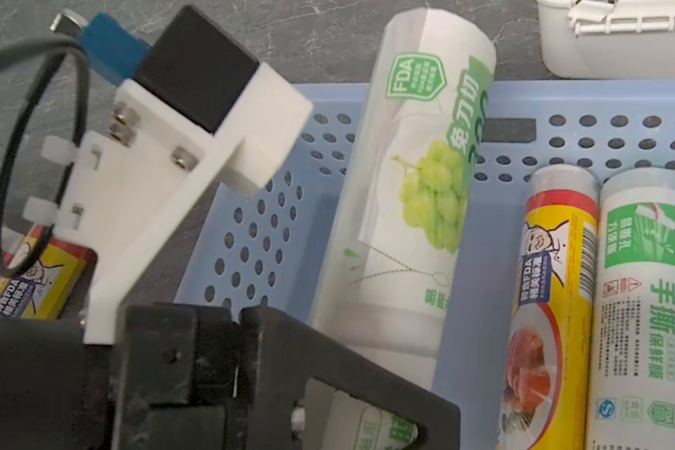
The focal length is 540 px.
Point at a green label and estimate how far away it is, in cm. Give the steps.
Pixel: (642, 226)
Opposite edges: (639, 202), (640, 261)
Apparent size = sqrt((640 - 639)**2 + (261 - 202)**2) = 59 px
Actual size ~ 2.9 cm
Depth = focal length * actual size / apparent size = 540 * 2.9 / 59 = 26.5 cm
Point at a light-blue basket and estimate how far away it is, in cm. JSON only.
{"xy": [610, 127], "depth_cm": 27.2}
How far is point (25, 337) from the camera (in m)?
0.124
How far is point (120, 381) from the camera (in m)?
0.112
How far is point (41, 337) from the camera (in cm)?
12.5
